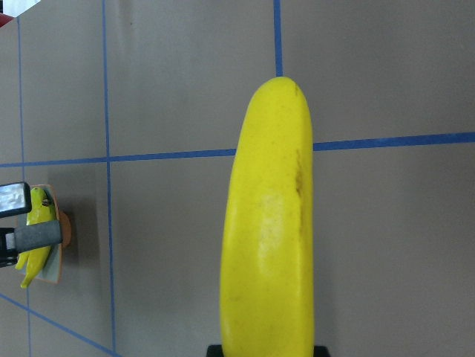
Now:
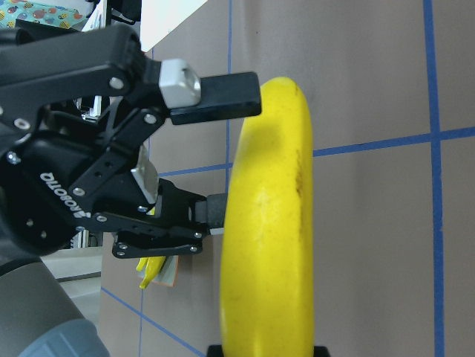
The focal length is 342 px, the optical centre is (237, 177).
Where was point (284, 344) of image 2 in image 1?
moved
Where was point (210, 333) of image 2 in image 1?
[101, 323]
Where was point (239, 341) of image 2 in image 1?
moved
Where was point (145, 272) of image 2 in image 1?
[27, 270]
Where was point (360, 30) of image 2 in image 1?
[225, 41]
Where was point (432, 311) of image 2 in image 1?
hidden
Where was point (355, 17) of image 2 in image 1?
[220, 27]
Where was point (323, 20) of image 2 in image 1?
[194, 24]
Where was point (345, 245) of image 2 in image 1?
[216, 238]
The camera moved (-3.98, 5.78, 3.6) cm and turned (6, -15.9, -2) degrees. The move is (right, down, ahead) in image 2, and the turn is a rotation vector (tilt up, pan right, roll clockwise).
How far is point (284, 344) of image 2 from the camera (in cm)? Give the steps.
Match in image 1: it moved, so can't triangulate
Depth ≈ 13.5 cm
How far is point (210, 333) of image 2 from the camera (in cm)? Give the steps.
Match in image 1: (101, 323)
Lens distortion: small
Without the rotation = (101, 323) rotated by (-6, 15.9, 2) degrees = (193, 352)
Shift in y = 352 − 333 = 19 px
Pixels from centre = 352 − 177 = 175 px
Depth = (focal length × move down − pixels from centre × move ahead) ÷ shift = (342 × 5.78 − 175 × 3.6) ÷ 19 = (1976.76 − 630) ÷ 19 = 1346.76 ÷ 19 = 70.9 cm
